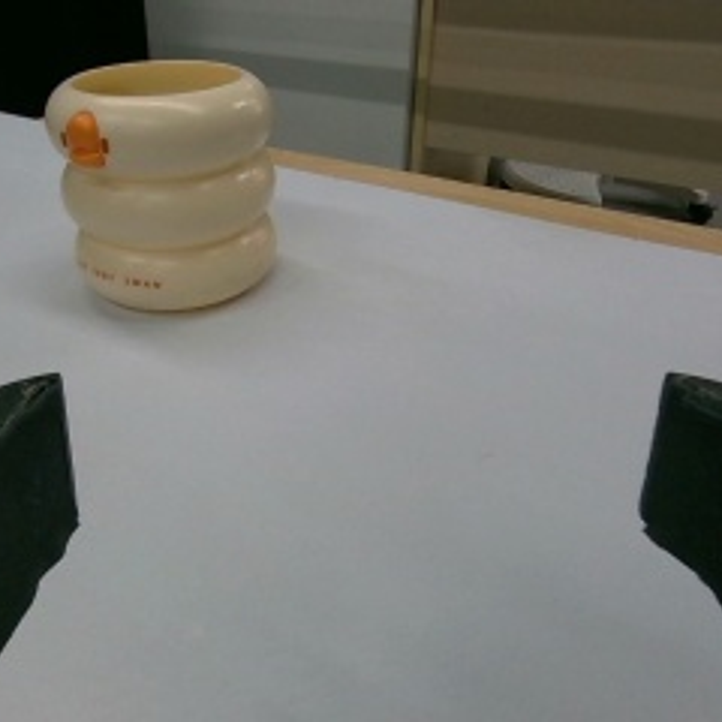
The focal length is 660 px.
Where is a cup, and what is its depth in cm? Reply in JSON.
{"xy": [157, 124], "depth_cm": 26.2}
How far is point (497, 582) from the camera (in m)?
0.187
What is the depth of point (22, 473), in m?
0.078
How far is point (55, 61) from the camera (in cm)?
150.4
